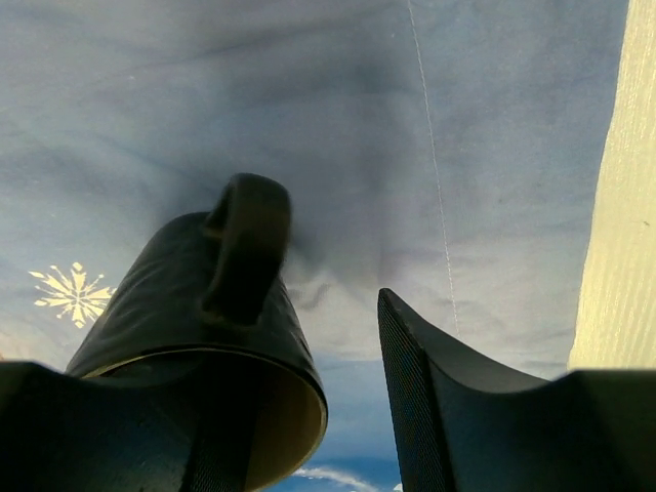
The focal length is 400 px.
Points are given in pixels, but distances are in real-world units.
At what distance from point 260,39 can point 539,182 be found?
0.096 metres

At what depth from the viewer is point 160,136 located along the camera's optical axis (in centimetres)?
13.2

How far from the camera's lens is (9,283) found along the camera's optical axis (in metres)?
0.192

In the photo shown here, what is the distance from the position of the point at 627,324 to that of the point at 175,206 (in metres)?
0.189

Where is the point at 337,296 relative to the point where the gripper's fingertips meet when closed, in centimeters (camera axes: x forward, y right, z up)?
(2.2, 0.6, -0.4)

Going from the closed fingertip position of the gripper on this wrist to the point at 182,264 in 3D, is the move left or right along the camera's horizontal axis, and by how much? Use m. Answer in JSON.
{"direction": "left", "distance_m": 0.039}

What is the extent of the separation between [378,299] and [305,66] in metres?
0.087

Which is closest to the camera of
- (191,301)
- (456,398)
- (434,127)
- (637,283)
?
(456,398)

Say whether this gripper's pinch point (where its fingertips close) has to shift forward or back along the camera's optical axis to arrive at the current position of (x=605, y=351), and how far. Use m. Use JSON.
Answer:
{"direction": "forward", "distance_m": 0.028}

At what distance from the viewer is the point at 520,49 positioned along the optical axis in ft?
0.344

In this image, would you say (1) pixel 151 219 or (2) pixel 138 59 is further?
(1) pixel 151 219

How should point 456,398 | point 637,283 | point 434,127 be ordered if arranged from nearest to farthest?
point 456,398 < point 434,127 < point 637,283

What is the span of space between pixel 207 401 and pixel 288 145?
3.31 inches

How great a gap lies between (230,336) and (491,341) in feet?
0.432

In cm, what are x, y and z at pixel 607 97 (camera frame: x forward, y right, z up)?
(11.1, 7.7, 4.1)

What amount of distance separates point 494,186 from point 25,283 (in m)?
0.211

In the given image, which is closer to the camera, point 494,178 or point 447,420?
point 447,420

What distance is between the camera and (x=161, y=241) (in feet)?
0.448

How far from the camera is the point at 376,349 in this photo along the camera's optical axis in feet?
0.630

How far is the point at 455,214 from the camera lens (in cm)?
14.0

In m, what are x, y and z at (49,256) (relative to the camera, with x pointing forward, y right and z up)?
(0.174, -0.123, -0.005)

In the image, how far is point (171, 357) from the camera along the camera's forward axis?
82mm

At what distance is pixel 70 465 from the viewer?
0.133 ft

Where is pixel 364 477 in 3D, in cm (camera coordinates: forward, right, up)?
(29.3, 2.6, -17.0)

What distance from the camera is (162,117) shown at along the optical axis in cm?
12.8

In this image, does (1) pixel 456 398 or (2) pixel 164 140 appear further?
(2) pixel 164 140

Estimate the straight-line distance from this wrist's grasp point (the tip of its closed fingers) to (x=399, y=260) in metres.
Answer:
0.033
